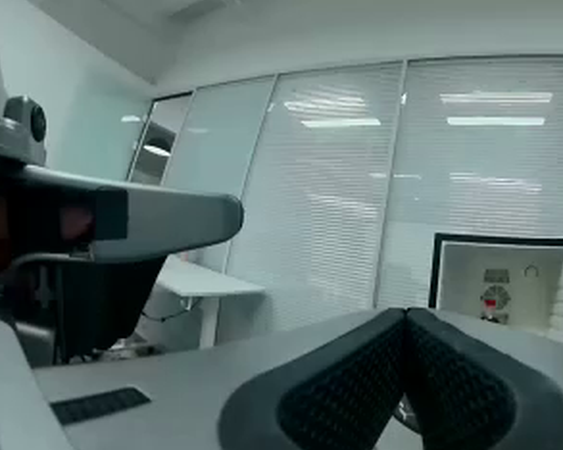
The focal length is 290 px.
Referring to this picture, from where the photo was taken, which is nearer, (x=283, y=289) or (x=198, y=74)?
(x=283, y=289)

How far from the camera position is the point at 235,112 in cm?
252.4

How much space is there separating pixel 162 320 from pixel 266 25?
2.775 metres

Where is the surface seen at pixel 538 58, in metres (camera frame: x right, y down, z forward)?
(1.399, -0.940, 1.010)

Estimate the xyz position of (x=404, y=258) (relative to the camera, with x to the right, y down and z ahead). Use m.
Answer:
(0.630, 0.198, 1.457)

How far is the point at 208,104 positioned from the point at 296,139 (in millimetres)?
1265

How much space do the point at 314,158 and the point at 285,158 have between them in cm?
24.4

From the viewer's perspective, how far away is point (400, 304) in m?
1.446

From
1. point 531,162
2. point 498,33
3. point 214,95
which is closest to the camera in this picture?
point 531,162

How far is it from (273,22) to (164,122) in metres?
1.693

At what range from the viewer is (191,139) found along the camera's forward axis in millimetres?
2867

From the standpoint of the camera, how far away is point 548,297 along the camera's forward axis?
67.6cm

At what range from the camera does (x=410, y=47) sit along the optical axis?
156.4cm

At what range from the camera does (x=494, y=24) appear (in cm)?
118.6

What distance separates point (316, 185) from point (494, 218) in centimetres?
110.8

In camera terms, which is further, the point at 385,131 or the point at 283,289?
the point at 283,289

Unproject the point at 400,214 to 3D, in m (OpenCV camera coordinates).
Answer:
(0.633, -0.044, 1.495)

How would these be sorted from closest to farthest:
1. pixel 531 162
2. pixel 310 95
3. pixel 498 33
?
pixel 531 162
pixel 498 33
pixel 310 95

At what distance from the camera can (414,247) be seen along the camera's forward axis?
4.688 ft

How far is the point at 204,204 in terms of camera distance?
0.524 feet

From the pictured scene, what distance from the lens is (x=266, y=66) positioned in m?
2.394

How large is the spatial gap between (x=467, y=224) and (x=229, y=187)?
1762 mm

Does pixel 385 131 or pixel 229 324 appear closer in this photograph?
pixel 385 131
